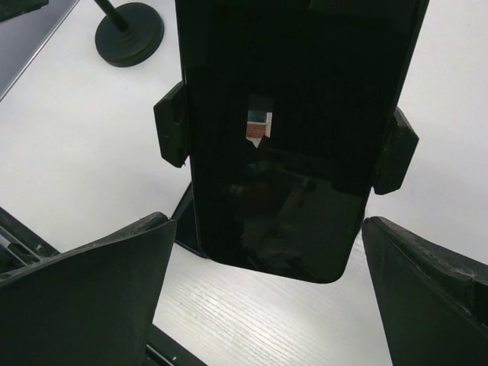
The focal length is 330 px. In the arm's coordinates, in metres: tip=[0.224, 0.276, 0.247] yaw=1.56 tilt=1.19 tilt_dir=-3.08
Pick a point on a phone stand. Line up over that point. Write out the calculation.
Phone stand: pixel (171, 126)
Going straight down, the gripper lands at: (267, 221)
Offset right in the picture ~ -0.022 m
Offset up in the picture ~ 0.024 m
Picture right, in the arm's axes = (cos(yaw), sin(yaw)) = (cos(1.56), sin(1.56)) = (0.011, 1.000)
Picture up, in the arm's axes = (-sin(yaw), cos(yaw)) = (-1.000, 0.011)
Move = offset right * picture right + offset up * picture up = -0.022 * (0.011, 1.000) + 0.024 * (-1.000, 0.011) = (-0.024, -0.022) m
Target = tip + move = (0.224, 0.276) + (-0.024, -0.022) = (0.200, 0.254) m
Distance to move = sqrt((-0.024)**2 + (-0.022)**2) = 0.033 m
Lined up to begin with (within 0.02 m)? 0.033 >= 0.02, so no
